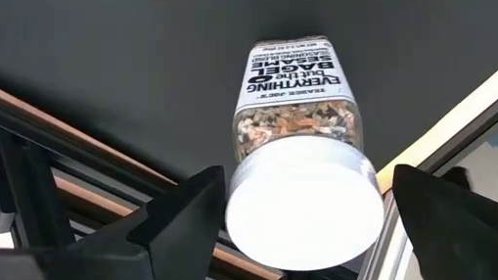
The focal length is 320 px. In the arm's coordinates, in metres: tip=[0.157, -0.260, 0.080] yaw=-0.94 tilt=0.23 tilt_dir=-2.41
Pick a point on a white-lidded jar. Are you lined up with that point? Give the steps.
White-lidded jar: at (304, 214)
Going straight down, the gripper lands at: (304, 181)
Offset right in the picture ≈ -0.002 m
Offset up in the picture ≈ 0.008 m, ignoring height (the point only appears below the landing spot because of the viewpoint)
Picture right, in the arm's axes = (cos(yaw), sin(yaw)) = (cos(-0.94), sin(-0.94)) = (0.590, -0.808)
Picture up, in the arm's axes = (-sin(yaw), cos(yaw)) = (0.808, 0.590)
Move = offset right × picture right + offset up × picture up = -0.002 × (0.590, -0.808) + 0.008 × (0.808, 0.590) = (0.005, 0.006) m
Goal = tip + move = (0.157, -0.260) + (0.005, 0.006) = (0.162, -0.254) m
Distance to move = √(0.005² + 0.006²) = 0.008 m
Lined up (within 0.02 m)? 0.008 < 0.02, so yes
